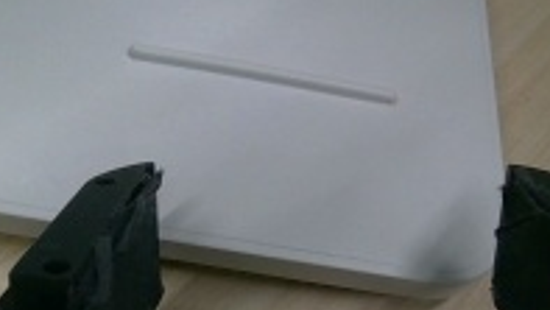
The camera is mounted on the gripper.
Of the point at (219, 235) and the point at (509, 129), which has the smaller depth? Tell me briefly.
It looks like the point at (219, 235) is nearer.

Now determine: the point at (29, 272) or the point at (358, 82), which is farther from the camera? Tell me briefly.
The point at (358, 82), I'd say.

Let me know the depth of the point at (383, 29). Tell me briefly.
Roughly 153 mm.

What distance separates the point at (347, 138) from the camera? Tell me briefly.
The camera is 133 mm from the point at (347, 138).

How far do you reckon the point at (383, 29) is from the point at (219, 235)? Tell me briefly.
Roughly 71 mm in a straight line.

